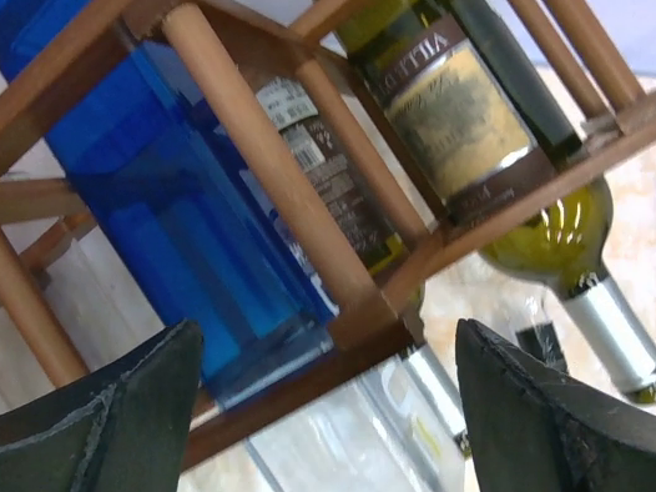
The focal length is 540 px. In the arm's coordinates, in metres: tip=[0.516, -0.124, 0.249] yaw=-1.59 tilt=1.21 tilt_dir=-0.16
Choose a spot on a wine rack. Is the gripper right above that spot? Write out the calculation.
Wine rack: at (157, 3)
Where the gripper would land: (326, 332)
Offset right in the image ≈ -0.054 m
Offset up in the image ≈ 0.087 m
Image right, in the arm's axes = (cos(yaw), sin(yaw)) = (cos(-1.59), sin(-1.59)) = (-0.019, -1.000)
Image up, in the arm's axes = (-sin(yaw), cos(yaw)) = (1.000, -0.019)
Move = offset right × image right + offset up × image up = -0.054 × (-0.019, -1.000) + 0.087 × (1.000, -0.019) = (0.088, 0.052) m
New position = tip + move = (0.516, -0.124) + (0.088, 0.052) = (0.604, -0.072) m
Length of the move = √(0.088² + 0.052²) = 0.102 m
Lined up (within 0.02 m)? 0.102 ≥ 0.02, so no
